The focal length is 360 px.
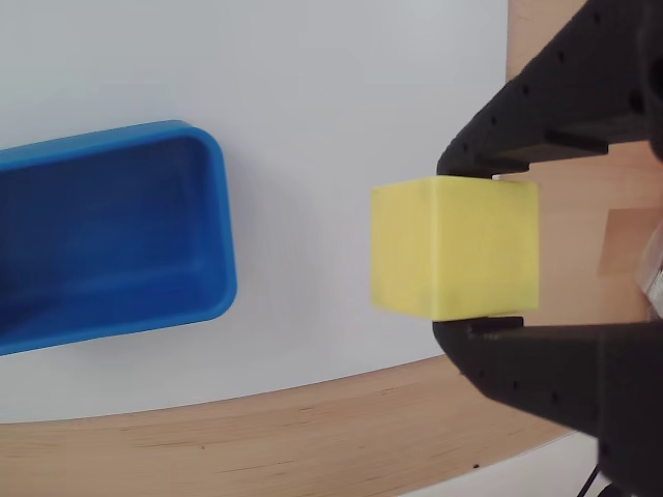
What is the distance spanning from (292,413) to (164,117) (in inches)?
8.67

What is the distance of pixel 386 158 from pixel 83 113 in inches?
7.37

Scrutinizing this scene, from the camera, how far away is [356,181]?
0.797 feet

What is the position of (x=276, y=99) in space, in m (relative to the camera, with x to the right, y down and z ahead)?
(-0.016, -0.107, 0.223)

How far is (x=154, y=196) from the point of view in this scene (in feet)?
0.69

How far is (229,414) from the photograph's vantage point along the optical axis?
0.26 m

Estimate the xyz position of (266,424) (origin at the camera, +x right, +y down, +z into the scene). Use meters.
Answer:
(-0.027, 0.114, 0.270)

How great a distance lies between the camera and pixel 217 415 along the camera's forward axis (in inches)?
10.29

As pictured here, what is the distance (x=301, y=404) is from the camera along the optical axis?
0.891ft

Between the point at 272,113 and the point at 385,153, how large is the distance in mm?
79

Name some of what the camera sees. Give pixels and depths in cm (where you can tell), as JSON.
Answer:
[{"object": "yellow cube", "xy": [456, 246]}, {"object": "bin", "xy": [104, 239], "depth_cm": 21.0}]

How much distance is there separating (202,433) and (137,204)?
167mm

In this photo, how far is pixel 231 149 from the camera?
0.22 m

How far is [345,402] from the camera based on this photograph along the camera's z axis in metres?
0.28

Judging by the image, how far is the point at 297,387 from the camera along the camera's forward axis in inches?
10.54
